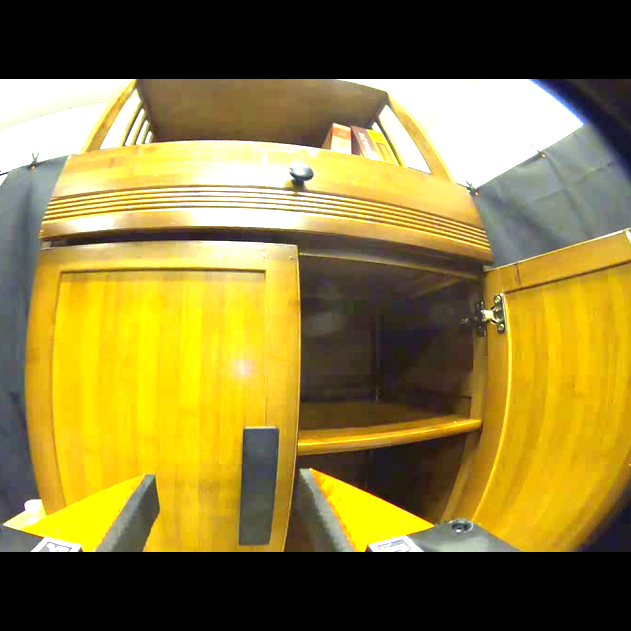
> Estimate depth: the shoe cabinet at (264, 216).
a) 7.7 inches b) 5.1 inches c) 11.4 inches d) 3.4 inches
c
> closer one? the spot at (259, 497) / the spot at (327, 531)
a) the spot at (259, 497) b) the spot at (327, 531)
b
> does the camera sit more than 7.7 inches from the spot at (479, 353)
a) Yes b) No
a
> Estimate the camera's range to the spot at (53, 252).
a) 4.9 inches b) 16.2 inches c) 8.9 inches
c
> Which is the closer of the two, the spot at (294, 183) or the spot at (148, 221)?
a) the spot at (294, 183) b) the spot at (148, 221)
b
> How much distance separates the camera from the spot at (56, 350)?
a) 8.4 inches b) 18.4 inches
a
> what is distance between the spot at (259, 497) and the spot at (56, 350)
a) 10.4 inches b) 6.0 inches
a
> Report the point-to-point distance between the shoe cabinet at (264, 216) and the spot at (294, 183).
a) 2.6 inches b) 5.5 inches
a
